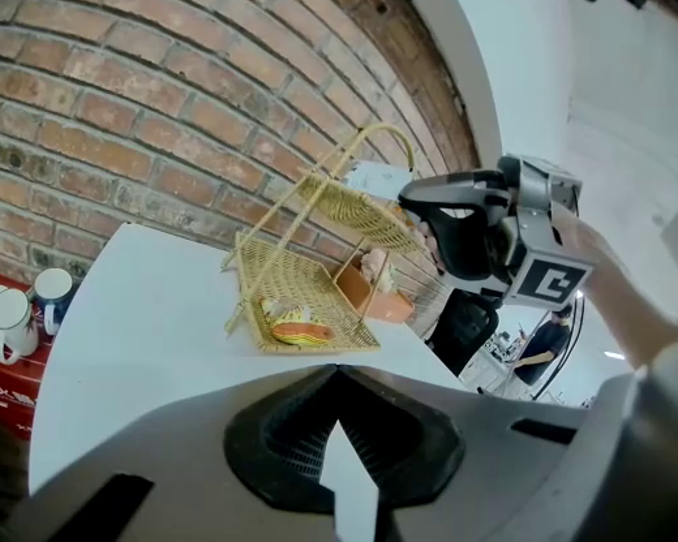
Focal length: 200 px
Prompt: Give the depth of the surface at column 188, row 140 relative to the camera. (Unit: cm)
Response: About 23.0 cm.

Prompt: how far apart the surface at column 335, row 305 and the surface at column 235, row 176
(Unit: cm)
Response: My estimate is 31.4 cm.

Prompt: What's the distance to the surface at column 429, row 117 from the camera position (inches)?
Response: Around 17.2 in.

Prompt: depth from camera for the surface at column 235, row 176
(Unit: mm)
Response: It's about 307 mm away.

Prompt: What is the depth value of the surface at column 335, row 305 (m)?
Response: Roughly 0.400 m.

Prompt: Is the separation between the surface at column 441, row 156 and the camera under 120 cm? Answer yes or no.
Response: Yes

